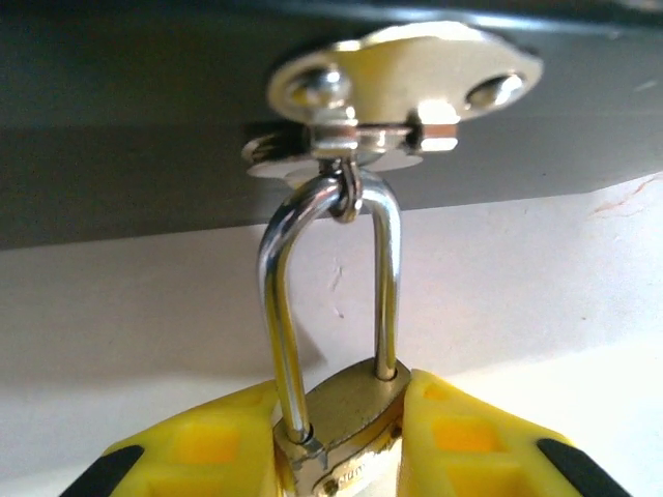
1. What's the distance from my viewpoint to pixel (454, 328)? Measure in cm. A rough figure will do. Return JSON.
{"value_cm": 12}
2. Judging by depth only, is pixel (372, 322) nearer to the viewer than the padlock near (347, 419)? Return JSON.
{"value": false}
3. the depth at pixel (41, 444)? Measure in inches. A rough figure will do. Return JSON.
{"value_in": 3}
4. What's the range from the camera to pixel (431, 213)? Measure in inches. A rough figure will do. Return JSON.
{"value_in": 5}
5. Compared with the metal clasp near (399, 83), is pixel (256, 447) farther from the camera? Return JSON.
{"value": true}
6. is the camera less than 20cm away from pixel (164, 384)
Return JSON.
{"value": true}
